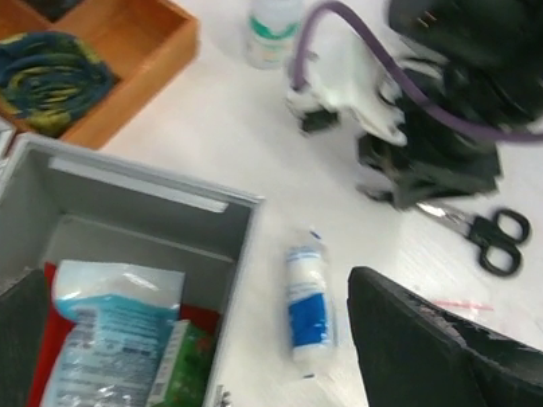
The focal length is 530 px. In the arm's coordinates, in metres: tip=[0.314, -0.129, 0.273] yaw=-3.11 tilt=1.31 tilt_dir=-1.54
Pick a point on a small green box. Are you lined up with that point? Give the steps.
Small green box: at (178, 390)
Spot straight below the gripper: (199, 374)
Gap right in the image ≈ -0.014 m
Gap up in the image ≈ -0.010 m
Image right, in the arm's axes = (cos(yaw), sin(yaw)) = (cos(-3.11), sin(-3.11)) = (-1.000, -0.032)
Image up, in the arm's axes = (-sin(yaw), cos(yaw)) = (0.032, -1.000)
Move = gap right * image right + gap up * image up = -0.014 * (-1.000, -0.032) + (-0.010) * (0.032, -1.000) = (0.014, 0.010) m
New position = tip + move = (0.314, -0.129) + (0.014, 0.010) = (0.328, -0.119) m
Length of the move = sqrt(0.014^2 + 0.010^2) = 0.017 m
Lined up (within 0.02 m)? 0.017 < 0.02, so yes
